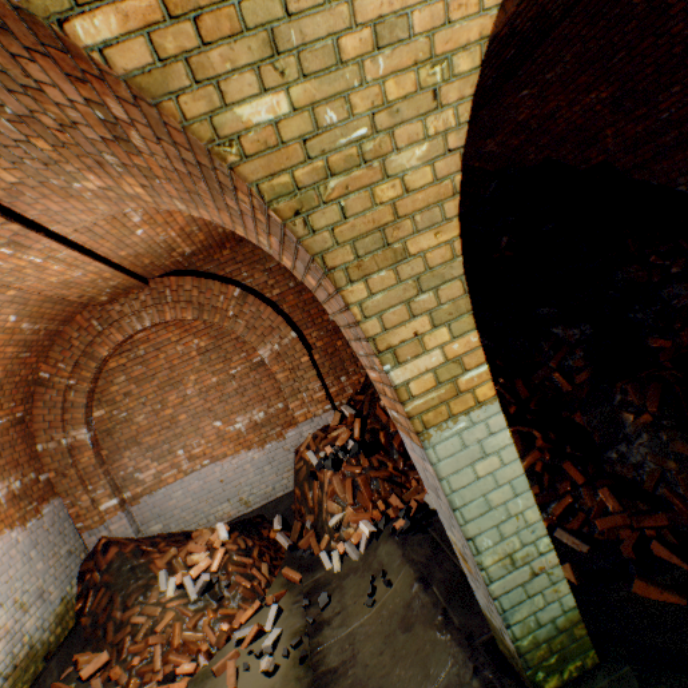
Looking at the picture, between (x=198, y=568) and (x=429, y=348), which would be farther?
(x=198, y=568)

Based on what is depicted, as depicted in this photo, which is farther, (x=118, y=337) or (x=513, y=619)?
(x=118, y=337)

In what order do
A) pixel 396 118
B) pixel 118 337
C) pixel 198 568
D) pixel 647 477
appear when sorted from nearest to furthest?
pixel 396 118
pixel 647 477
pixel 198 568
pixel 118 337

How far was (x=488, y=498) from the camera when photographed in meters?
2.25

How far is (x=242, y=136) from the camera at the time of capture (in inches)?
65.9

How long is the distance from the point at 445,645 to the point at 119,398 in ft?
20.3

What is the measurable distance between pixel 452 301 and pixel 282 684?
4.24 metres

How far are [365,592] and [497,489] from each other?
310 cm

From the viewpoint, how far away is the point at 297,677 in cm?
411

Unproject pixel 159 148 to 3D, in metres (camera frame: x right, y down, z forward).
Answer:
(-0.84, -0.89, 1.97)

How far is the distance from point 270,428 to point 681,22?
284 inches

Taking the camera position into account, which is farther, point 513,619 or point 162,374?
point 162,374

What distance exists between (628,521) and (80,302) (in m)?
7.31

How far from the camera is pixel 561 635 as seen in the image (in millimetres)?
2337

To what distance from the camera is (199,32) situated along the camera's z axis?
1.46 metres

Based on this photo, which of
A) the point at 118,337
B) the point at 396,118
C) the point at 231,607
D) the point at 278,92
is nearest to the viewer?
the point at 278,92

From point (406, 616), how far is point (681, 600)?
6.97 feet

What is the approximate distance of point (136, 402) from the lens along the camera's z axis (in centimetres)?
720

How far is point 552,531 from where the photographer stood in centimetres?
423

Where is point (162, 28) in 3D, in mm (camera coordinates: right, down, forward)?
(-587, -1015, 1411)

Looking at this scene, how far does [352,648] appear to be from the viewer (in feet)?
13.0

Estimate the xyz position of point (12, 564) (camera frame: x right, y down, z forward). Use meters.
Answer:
(-4.13, 2.75, 5.17)

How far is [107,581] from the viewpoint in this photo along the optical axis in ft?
19.8
